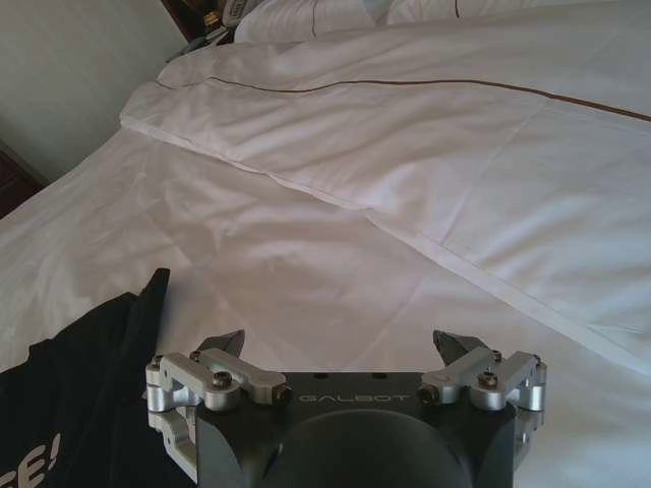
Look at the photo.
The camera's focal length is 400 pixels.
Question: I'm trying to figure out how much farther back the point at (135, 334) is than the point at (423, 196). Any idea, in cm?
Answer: Something like 13.7 cm.

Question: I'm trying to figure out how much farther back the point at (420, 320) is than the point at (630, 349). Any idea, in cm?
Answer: Something like 10.9 cm.

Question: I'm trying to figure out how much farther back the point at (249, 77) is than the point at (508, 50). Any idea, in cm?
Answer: Something like 47.1 cm.

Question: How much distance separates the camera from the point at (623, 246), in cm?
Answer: 29.0 cm, roughly.

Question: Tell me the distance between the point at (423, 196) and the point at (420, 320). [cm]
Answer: It comes to 12.3 cm.

